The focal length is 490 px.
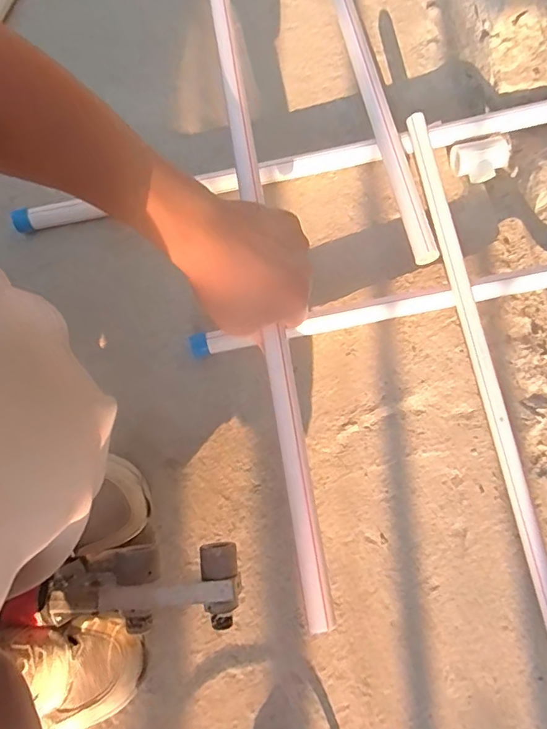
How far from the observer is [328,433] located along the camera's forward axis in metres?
0.561

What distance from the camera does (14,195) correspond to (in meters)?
0.629

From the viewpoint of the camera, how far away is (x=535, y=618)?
51.4cm

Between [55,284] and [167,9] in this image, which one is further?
[167,9]

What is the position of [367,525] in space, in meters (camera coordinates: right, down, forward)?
(0.103, 0.176, 0.539)

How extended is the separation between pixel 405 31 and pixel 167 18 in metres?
0.329

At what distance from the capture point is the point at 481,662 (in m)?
0.508

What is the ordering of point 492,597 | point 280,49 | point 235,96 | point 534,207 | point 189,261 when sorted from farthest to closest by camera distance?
point 280,49 > point 534,207 > point 492,597 > point 235,96 > point 189,261

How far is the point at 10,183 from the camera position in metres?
0.636

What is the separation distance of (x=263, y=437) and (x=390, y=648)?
254 mm

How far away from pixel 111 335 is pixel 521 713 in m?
0.596

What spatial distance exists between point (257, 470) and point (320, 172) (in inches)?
14.74

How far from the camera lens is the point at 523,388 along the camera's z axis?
56.4cm

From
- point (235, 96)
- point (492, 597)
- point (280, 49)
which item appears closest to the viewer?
point (235, 96)

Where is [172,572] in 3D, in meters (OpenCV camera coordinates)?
(-0.107, 0.222, 0.525)

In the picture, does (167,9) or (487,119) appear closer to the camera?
(487,119)

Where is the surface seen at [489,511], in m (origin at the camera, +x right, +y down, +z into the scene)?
(0.235, 0.160, 0.538)

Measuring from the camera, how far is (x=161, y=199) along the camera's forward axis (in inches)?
12.90

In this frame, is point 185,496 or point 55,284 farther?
point 55,284

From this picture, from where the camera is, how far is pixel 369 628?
0.515 m

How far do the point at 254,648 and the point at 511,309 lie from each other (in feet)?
1.559

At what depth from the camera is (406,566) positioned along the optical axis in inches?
20.79

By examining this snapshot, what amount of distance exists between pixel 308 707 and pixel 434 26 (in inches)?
33.62
